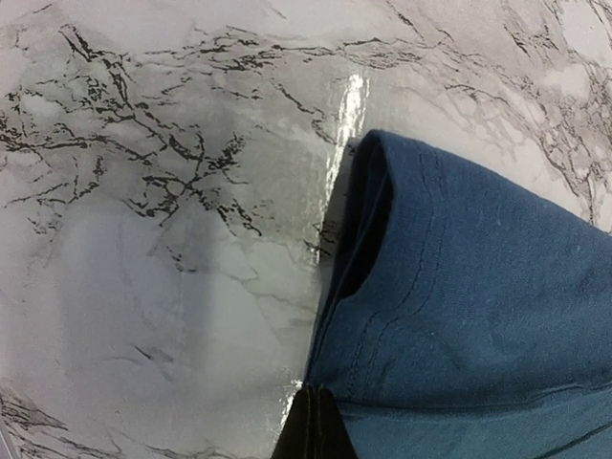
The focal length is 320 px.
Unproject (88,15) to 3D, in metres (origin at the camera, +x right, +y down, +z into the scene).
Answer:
(-0.073, -0.072, 0.071)

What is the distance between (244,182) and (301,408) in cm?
6.5

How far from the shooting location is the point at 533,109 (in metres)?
0.104

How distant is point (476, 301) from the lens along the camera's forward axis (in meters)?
0.110

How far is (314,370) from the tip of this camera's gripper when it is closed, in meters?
0.015

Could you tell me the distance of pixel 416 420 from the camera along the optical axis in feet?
0.392

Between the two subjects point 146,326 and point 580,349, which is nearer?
point 146,326

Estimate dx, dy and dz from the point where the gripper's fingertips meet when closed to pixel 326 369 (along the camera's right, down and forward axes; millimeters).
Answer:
(4, -6, 15)

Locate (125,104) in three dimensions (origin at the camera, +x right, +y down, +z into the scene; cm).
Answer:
(-5.6, -3.9, 8.0)

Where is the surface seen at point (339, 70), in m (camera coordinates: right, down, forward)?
(0.009, -0.051, 0.090)

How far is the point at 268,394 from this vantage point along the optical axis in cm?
10.6

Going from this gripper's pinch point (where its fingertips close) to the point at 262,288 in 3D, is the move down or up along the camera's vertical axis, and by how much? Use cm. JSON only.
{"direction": "up", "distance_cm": 3.7}

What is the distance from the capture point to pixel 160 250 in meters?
0.090

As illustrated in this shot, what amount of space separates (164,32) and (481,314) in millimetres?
148

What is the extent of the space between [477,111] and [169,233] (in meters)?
0.111

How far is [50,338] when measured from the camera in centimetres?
8.8

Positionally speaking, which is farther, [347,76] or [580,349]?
[580,349]

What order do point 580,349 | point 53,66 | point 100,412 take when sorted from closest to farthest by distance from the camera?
point 53,66 → point 100,412 → point 580,349

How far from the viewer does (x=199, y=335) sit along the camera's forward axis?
97 mm

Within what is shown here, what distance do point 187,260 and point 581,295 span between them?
0.592 ft

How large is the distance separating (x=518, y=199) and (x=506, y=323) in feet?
0.170

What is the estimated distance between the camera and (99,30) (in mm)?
73

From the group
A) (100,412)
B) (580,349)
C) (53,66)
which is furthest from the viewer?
(580,349)

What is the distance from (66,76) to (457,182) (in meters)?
0.134

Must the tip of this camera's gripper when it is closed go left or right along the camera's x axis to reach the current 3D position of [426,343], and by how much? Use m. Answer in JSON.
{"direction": "right", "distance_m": 0.042}

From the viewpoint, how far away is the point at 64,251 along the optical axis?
0.084 meters
